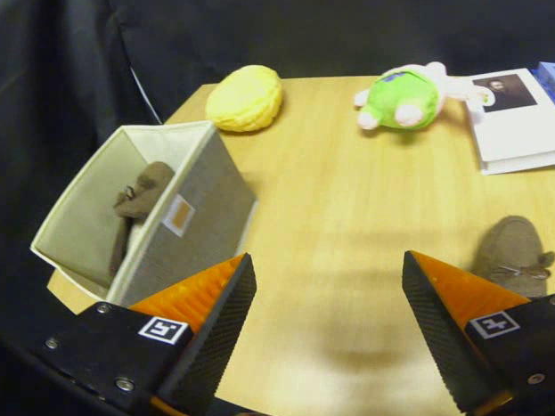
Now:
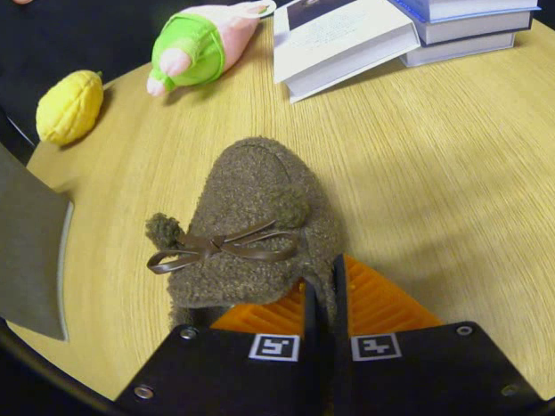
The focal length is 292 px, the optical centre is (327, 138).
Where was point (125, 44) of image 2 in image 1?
[294, 51]
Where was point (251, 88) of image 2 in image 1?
[448, 149]
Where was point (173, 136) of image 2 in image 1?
[381, 169]
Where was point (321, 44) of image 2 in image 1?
[517, 140]
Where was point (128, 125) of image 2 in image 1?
[317, 142]
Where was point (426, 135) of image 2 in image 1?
out of view
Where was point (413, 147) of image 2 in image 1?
out of view
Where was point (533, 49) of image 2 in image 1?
out of view
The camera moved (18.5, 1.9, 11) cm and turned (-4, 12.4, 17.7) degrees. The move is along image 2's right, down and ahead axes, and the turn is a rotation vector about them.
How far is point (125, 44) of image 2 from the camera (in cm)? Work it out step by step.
Match in image 1: (294, 51)
Lens distortion: too large to triangulate
Estimated depth ≈ 56.5 cm
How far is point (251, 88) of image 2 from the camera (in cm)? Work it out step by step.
Match in image 1: (448, 149)
Lens distortion: too large to triangulate
Estimated depth ≈ 35.0 cm
